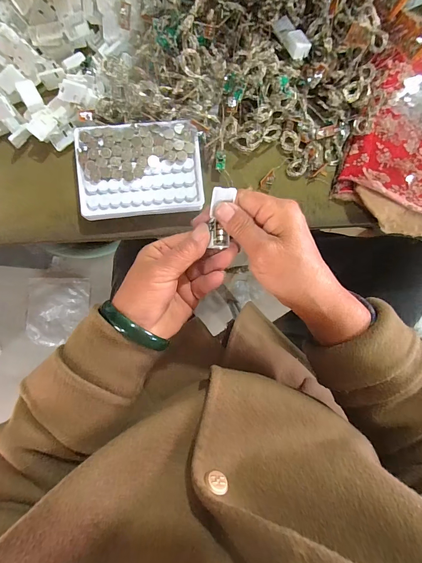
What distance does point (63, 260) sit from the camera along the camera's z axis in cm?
102.1

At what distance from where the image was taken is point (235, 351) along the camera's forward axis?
1.220 ft

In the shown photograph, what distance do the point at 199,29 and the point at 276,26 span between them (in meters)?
0.08

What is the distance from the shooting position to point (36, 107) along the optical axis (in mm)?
306

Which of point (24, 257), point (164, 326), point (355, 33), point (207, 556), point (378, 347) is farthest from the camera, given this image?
point (24, 257)

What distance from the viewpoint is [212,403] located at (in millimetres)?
229

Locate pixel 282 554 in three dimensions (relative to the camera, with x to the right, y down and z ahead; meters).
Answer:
(0.031, 0.119, 0.128)

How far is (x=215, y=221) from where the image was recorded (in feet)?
0.84

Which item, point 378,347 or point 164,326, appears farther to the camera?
point 164,326

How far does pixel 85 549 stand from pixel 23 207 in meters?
0.32

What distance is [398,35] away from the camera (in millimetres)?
296

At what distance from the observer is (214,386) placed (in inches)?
9.38

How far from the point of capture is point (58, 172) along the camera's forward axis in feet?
1.08

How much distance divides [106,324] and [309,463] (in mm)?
181

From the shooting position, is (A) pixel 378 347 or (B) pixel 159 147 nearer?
(A) pixel 378 347

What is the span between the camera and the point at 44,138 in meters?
0.32

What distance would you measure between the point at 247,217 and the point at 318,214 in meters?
0.14

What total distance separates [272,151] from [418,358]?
256mm

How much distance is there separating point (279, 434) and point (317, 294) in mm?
114

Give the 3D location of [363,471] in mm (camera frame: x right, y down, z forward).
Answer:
(93, 116, 180)

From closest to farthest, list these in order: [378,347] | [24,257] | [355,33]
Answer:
[378,347] < [355,33] < [24,257]

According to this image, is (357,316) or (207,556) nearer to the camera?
(207,556)

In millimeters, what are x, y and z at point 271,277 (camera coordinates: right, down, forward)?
(49, -4, 238)
